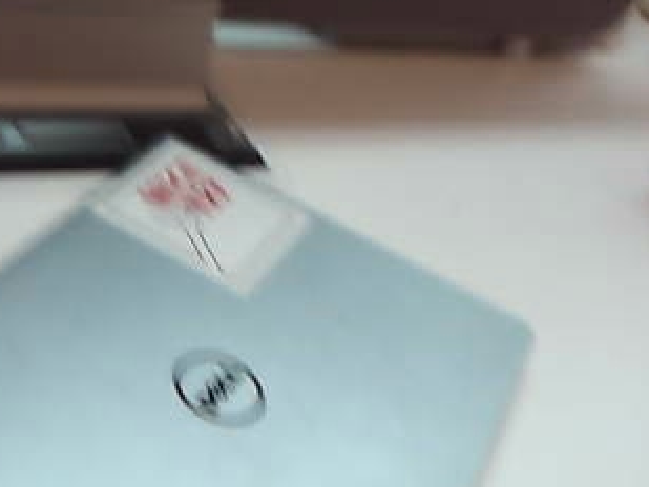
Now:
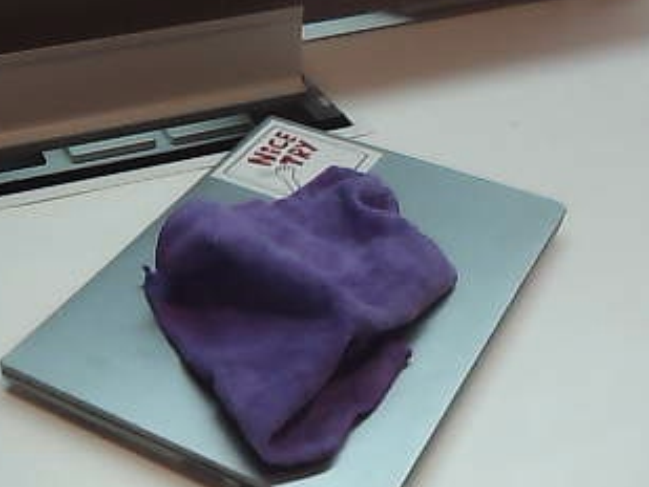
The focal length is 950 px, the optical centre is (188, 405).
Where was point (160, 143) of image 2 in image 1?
[13, 140]
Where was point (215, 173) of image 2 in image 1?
[94, 206]
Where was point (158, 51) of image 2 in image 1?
[31, 18]
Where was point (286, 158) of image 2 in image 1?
[191, 200]
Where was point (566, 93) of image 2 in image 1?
[510, 174]
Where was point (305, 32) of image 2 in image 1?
[217, 35]
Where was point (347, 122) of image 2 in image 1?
[259, 159]
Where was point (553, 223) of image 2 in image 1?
[521, 350]
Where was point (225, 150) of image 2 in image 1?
[106, 170]
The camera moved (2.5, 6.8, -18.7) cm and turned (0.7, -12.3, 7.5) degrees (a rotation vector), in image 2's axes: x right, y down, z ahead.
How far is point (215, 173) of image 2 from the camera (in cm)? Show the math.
Match in image 1: (94, 206)
Lens distortion: small
Corrected for the turn = (94, 206) rotated by (-0.7, 12.3, -7.5) degrees = (274, 219)
Parallax in x = 274 - 215 = 59 px
Pixels from centre = 274 - 188 = 86 px
Depth = (focal length * move right - pixels from centre * move ahead) / parallax = (950 * 2.5 - 86 * (-18.7)) / 59 = (2375 - (-1608.2)) / 59 = 3983.2 / 59 = 67.5 cm
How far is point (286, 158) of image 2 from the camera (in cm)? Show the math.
Match in image 1: (191, 200)
Lens distortion: small
Corrected for the turn = (191, 200) rotated by (-0.7, 12.3, -7.5) degrees = (370, 196)
Parallax in x = 370 - 286 = 84 px
Pixels from centre = 370 - 188 = 182 px
Depth = (focal length * move right - pixels from centre * move ahead) / parallax = (950 * 2.5 - 182 * (-18.7)) / 84 = (2375 - (-3403.4)) / 84 = 5778.4 / 84 = 68.8 cm
